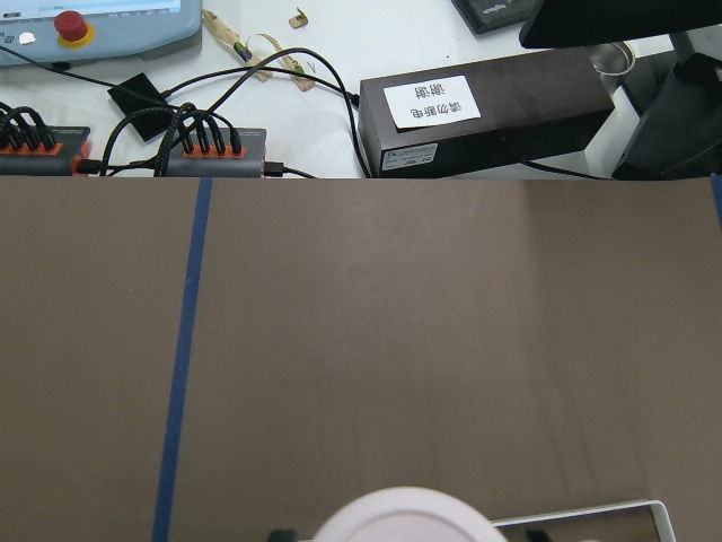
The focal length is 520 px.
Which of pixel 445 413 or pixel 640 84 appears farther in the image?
pixel 640 84

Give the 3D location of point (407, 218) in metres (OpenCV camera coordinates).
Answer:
(0.034, -0.038, 0.394)

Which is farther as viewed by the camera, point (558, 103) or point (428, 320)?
point (558, 103)

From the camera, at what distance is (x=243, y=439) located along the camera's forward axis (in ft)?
1.086

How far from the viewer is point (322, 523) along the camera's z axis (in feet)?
1.033

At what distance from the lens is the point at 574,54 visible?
50.9cm

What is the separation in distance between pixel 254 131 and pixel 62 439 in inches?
12.61

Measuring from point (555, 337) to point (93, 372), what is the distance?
1.028 ft

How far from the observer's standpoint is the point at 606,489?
0.328 metres

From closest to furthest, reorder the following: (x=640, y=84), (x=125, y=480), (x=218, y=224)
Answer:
(x=125, y=480), (x=218, y=224), (x=640, y=84)

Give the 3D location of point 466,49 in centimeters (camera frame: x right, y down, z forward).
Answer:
(11.9, -25.1, 59.5)

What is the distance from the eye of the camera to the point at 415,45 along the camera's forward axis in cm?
59.4

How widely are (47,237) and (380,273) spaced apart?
0.242 m

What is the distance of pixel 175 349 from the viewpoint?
351mm

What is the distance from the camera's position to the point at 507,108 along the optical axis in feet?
1.578

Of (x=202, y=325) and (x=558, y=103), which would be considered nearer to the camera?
(x=202, y=325)

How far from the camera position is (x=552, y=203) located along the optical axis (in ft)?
1.327

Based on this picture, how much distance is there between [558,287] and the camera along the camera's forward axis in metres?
0.379

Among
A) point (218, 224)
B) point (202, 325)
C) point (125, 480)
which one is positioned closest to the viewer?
point (125, 480)

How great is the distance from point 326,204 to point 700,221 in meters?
0.289

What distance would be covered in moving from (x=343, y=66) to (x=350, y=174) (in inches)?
5.51

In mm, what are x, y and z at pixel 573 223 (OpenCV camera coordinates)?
(161, -35, 399)

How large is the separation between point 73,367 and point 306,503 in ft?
0.578
